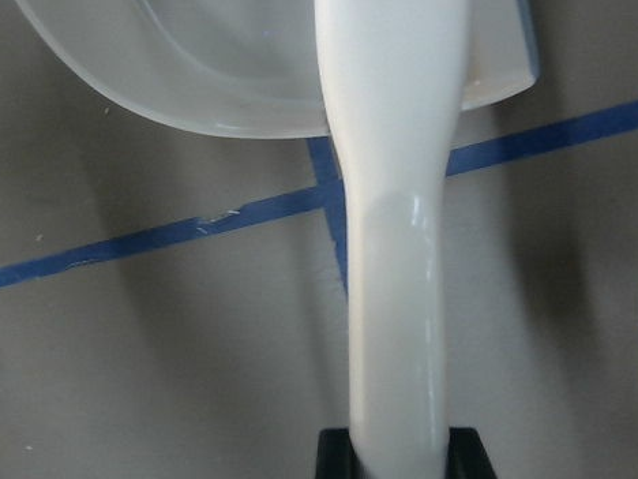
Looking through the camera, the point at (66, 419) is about thirteen inches away.
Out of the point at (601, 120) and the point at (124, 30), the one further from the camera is the point at (124, 30).
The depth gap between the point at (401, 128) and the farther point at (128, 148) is five inches.
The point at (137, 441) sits twelve inches from the camera.
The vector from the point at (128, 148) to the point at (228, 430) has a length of five inches.
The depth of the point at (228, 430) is twelve inches.
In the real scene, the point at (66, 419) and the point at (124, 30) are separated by eight inches, point to point.
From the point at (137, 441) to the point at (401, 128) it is nine inches.
